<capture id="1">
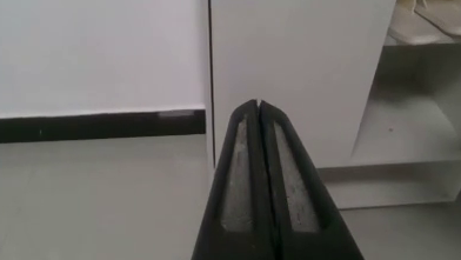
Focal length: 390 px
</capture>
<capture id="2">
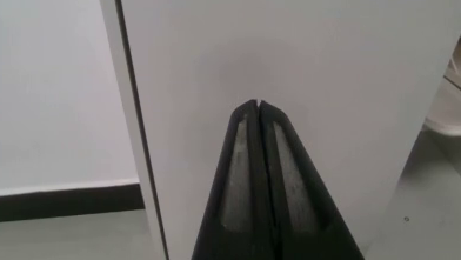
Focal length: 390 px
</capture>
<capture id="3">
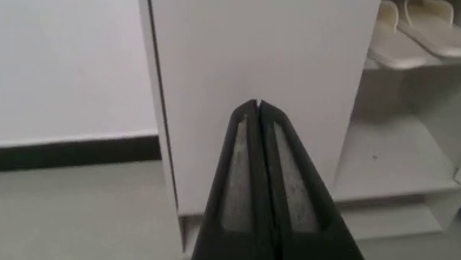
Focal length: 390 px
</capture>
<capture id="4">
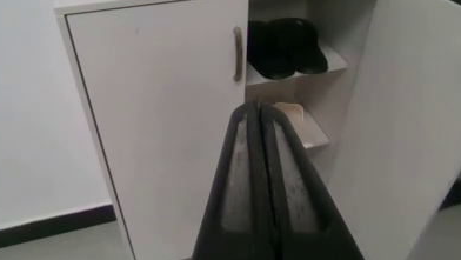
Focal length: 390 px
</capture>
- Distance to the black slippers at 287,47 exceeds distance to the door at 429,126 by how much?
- Approx. 15.3 cm
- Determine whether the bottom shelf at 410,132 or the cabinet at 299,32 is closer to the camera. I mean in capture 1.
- The cabinet
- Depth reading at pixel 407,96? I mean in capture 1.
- Approx. 79.3 cm
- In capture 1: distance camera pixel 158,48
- Approx. 75.7 cm
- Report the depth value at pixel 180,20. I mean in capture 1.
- Approx. 72.3 cm
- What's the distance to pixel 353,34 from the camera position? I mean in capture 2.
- Approx. 23.3 cm
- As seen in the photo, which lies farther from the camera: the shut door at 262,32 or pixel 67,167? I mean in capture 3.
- Pixel 67,167
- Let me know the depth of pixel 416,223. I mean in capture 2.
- Approx. 53.6 cm
